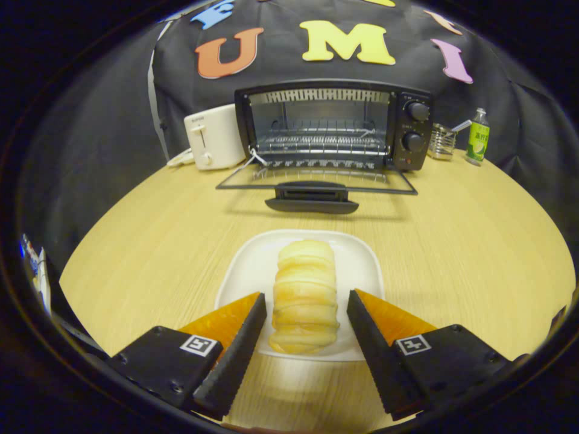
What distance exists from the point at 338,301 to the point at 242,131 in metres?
0.33

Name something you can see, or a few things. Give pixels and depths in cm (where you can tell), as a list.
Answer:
- white square plate (248, 271): 18.7 cm
- black toaster oven (335, 125): 44.7 cm
- small metal holder (442, 142): 35.7 cm
- long ridged bread roll (305, 295): 12.8 cm
- wire rack (319, 144)
- white pop-up toaster (213, 137): 35.3 cm

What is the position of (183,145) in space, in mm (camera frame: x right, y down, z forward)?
(-496, -377, 758)

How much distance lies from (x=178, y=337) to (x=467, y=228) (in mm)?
327

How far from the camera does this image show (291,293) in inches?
5.20

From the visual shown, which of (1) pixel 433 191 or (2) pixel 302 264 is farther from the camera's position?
(1) pixel 433 191

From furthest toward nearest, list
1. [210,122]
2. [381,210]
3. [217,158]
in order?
[217,158] > [210,122] > [381,210]

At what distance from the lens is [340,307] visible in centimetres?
14.2

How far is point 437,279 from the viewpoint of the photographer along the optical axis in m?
0.14

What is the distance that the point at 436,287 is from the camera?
13.8 cm

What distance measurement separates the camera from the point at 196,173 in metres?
0.43

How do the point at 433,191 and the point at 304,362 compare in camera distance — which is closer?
the point at 304,362

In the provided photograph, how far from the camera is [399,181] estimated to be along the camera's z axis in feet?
0.97

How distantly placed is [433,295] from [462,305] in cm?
3.9

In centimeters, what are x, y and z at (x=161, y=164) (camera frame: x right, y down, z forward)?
(-62.3, -29.0, 77.4)

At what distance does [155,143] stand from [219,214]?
2.590ft

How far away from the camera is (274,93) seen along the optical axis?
26.0 centimetres

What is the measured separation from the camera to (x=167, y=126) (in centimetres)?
70.1
